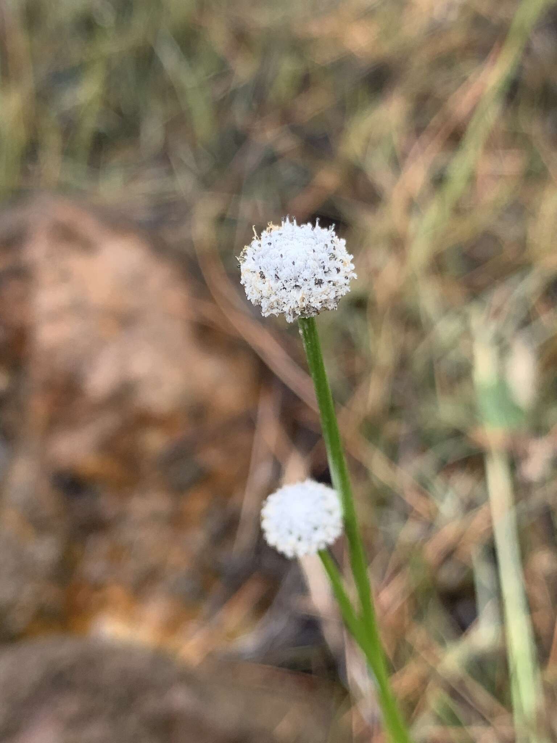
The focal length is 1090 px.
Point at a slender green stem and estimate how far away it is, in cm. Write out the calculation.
Location: (337, 464)
Endpoints: (308, 317), (373, 625)
Size in the image = √((373 − 308)² + (625 − 317)²) = 315 px
Real size ≈ 3.0 cm
Depth = focal length × real size ÷ size in the image = 1090 × 3.0 ÷ 315 = 10.4 cm
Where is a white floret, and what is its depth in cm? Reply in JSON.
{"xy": [296, 270], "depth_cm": 9.1}
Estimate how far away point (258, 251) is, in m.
0.10
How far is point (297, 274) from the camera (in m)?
0.09
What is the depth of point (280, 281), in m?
0.09
